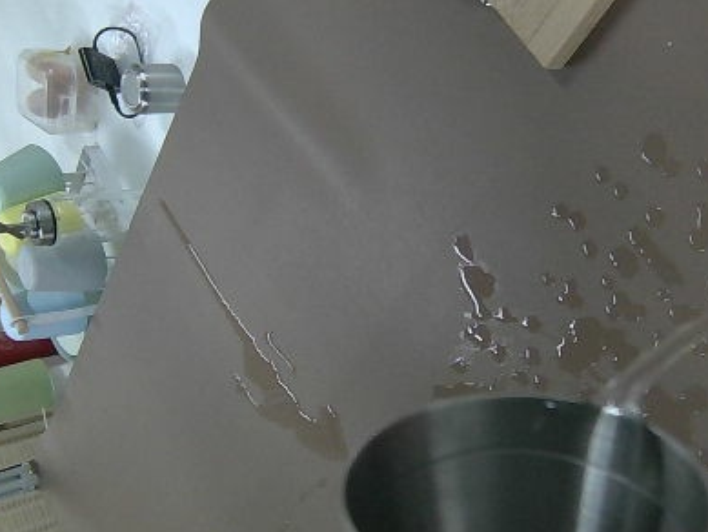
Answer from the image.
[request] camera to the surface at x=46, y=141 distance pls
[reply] Looks like 1.33 m.
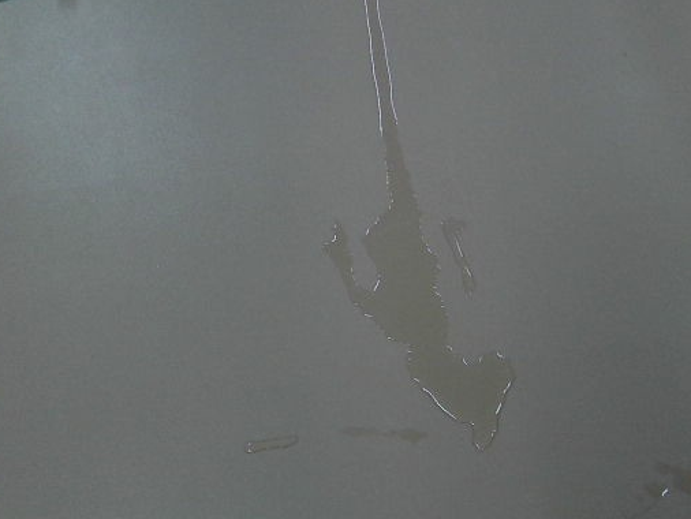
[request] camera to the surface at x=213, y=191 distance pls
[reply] Looks like 0.47 m.
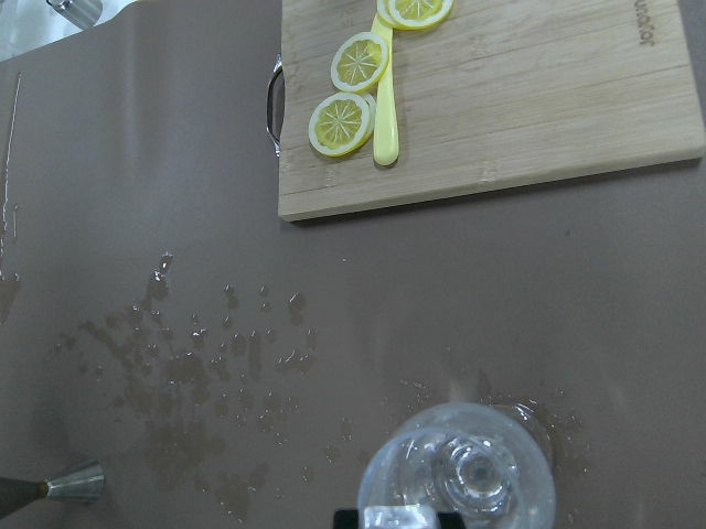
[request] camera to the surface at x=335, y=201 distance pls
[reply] Looks like 0.44 m.
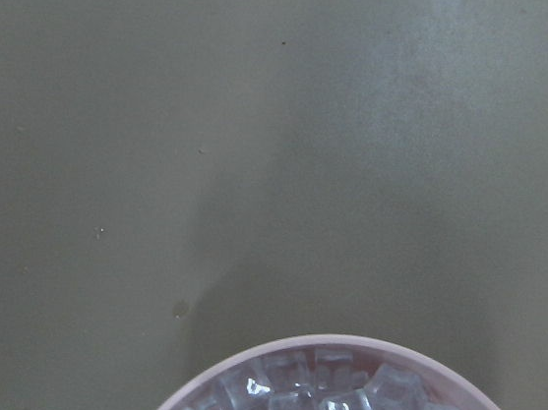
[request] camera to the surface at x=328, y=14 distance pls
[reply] Looks like 0.32 m.
